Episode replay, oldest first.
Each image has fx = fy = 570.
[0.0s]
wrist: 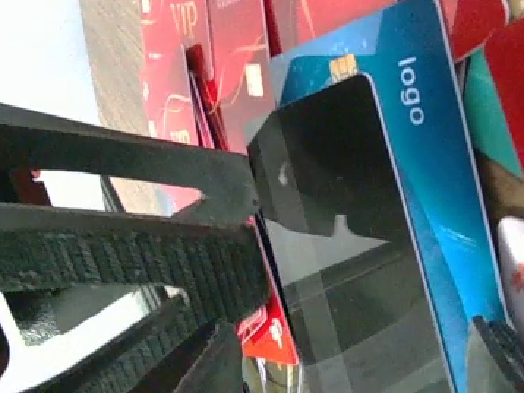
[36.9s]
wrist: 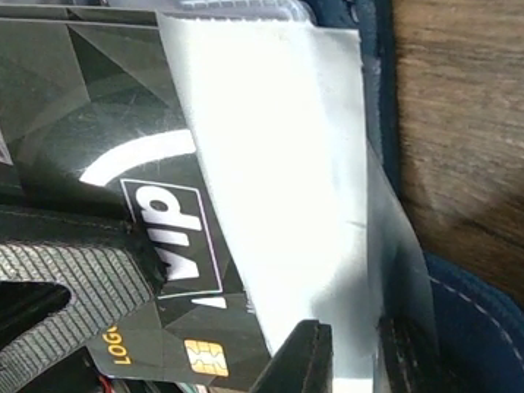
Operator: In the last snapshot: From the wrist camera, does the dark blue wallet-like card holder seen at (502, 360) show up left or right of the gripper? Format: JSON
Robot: {"estimate": "right"}
